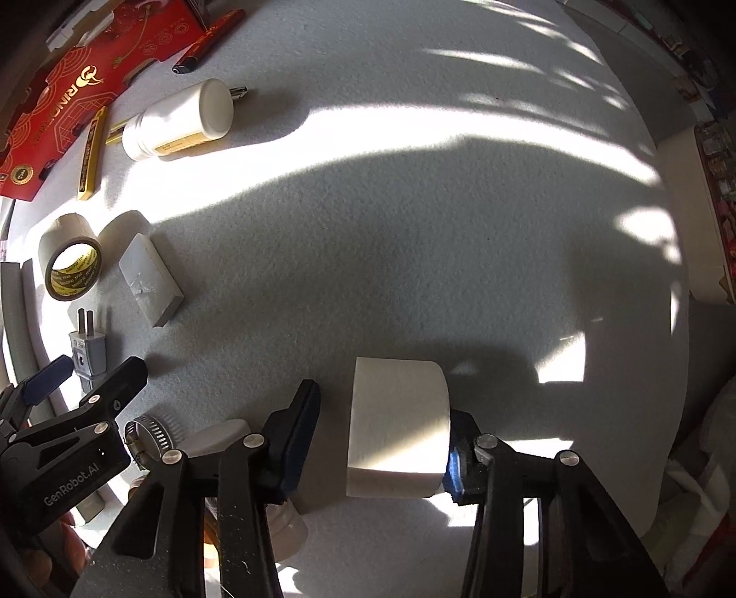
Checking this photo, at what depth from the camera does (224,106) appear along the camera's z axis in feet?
0.338

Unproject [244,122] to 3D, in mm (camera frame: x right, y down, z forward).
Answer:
(-70, -107, 120)

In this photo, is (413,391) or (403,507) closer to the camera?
(413,391)

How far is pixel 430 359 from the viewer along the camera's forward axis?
0.419 ft

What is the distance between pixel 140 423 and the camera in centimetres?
11.6

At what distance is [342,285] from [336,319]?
0.015 metres

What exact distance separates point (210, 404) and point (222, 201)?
0.347 ft

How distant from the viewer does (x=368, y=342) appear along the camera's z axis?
12.7 centimetres

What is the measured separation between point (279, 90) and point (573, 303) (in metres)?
0.205

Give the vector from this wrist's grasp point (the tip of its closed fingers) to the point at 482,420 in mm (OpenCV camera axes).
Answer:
(56, 17, 0)

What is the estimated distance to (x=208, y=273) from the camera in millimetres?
125

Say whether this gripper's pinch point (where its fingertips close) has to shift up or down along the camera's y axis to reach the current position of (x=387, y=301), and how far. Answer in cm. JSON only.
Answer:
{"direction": "up", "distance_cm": 4.2}

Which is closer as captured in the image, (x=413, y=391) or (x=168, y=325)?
(x=413, y=391)

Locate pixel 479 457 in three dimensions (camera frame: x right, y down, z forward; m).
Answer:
(0.032, 0.043, 0.073)

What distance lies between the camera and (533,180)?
123mm

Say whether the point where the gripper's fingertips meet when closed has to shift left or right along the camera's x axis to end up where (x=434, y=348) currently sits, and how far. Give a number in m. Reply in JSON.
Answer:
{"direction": "right", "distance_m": 0.028}

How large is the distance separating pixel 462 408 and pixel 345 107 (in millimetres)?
166

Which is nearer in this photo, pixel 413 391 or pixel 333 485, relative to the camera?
pixel 413 391

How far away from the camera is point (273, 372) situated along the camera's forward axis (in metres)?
0.128

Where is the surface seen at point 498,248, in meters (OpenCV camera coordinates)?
(0.062, -0.032, 0.125)

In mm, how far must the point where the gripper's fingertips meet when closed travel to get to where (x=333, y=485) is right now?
59

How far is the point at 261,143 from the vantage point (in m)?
0.121

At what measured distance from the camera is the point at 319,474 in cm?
13.1
